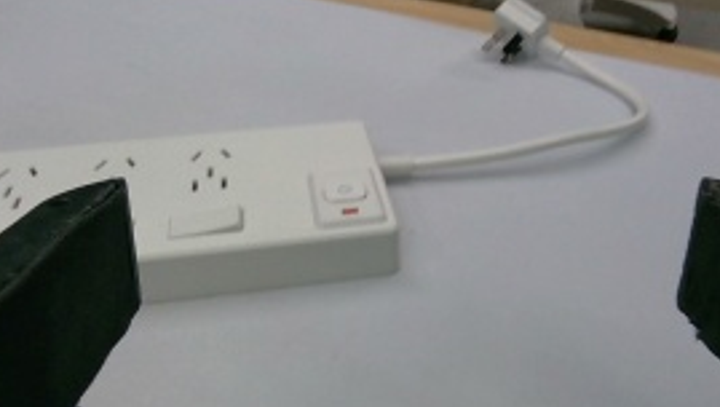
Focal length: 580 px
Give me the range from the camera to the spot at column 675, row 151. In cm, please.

~31.6 centimeters.

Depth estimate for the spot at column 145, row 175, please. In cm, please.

~25.9 centimeters.

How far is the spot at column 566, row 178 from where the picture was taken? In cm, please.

~29.8 centimeters.

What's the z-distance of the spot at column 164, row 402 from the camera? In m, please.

~0.200 meters.

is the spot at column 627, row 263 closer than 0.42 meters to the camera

Yes.

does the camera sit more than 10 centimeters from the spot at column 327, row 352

Yes.

